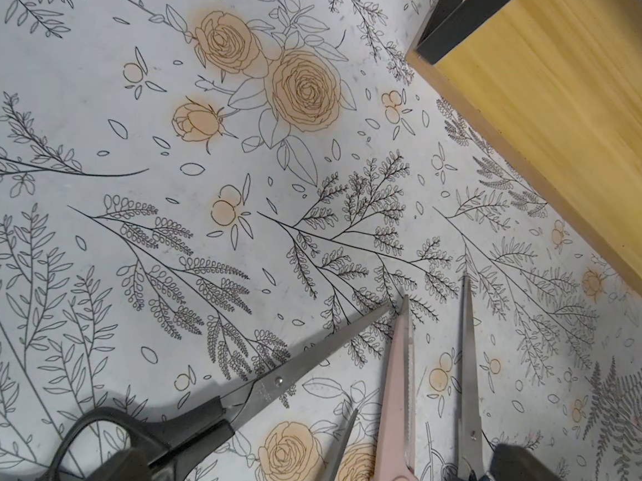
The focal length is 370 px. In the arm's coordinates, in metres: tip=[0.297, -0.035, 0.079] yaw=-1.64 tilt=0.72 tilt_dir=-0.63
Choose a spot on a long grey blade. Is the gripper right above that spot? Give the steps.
Long grey blade: at (256, 393)
Going straight down, the gripper lands at: (245, 401)
Error right in the picture ≈ 0.005 m
Error up in the picture ≈ 0.002 m
Picture right, in the arm's axes = (cos(yaw), sin(yaw)) = (cos(-1.64), sin(-1.64)) = (-0.069, -0.998)
Picture up, in the arm's axes = (-sin(yaw), cos(yaw)) = (0.998, -0.069)
Move = error right × picture right + error up × picture up = 0.005 × (-0.069, -0.998) + 0.002 × (0.998, -0.069) = (0.002, -0.005) m
Goal = tip + move = (0.297, -0.035) + (0.002, -0.005) = (0.299, -0.040) m
Length of the move = √(0.002² + (-0.005)²) = 0.005 m
Lined up (within 0.02 m)? 0.005 < 0.02, so yes
